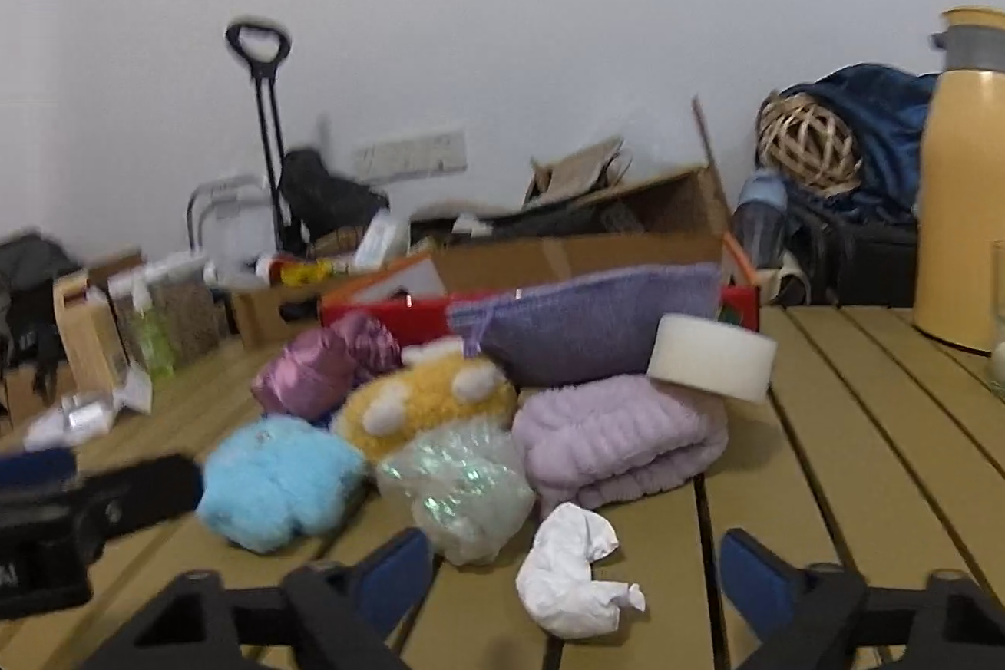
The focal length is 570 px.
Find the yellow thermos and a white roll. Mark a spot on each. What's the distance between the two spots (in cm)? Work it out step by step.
Yellow thermos: at (988, 193), depth ≈ 35.5 cm
White roll: at (712, 355), depth ≈ 25.6 cm
Offset in the image plane ≈ 31.4 cm
Depth offset = 35.5 − 25.6 = 9.9 cm
Total distance = √(offset in the image plane² + depth offset²) = √(31.4² + 9.9²) = 32.9 cm
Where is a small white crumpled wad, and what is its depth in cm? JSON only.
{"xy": [566, 572], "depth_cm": 20.0}
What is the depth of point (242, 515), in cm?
23.2
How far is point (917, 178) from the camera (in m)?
0.803
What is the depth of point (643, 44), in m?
0.942
